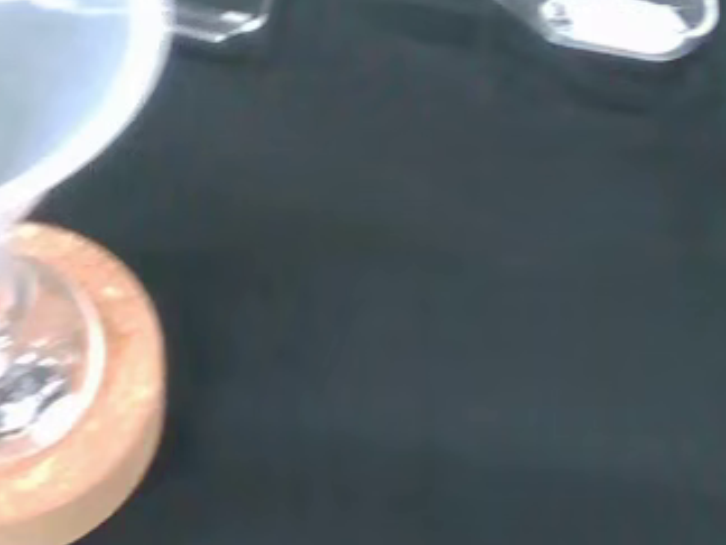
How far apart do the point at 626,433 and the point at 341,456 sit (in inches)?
3.07

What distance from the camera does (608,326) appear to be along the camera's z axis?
1.267ft

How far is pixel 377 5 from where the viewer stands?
1.407 ft

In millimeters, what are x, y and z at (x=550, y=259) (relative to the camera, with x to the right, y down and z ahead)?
(54, -4, 394)

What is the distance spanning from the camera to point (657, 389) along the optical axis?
380 mm

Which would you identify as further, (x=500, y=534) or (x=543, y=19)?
(x=543, y=19)

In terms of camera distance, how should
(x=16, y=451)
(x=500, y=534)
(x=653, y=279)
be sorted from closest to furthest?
(x=16, y=451), (x=500, y=534), (x=653, y=279)

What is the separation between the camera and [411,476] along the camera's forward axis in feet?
1.178

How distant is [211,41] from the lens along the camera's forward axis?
0.415 m

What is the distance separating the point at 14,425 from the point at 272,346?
8.2 centimetres

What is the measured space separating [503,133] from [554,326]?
0.065 meters

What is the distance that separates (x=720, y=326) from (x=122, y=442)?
0.174 meters

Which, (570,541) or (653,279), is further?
(653,279)

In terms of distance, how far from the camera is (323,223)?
1.283 ft

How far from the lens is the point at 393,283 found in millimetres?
385

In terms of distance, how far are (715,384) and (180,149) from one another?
0.544 feet

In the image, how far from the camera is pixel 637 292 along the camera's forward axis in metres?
0.392

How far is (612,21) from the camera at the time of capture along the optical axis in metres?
0.435

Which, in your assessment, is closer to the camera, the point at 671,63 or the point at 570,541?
the point at 570,541

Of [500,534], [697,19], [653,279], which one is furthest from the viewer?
[697,19]

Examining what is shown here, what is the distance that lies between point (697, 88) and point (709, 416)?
0.362ft

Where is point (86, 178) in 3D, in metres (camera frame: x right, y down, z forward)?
(-0.079, -0.027, 0.389)

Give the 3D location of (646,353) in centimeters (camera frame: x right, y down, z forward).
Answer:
(7.9, 2.3, 38.4)
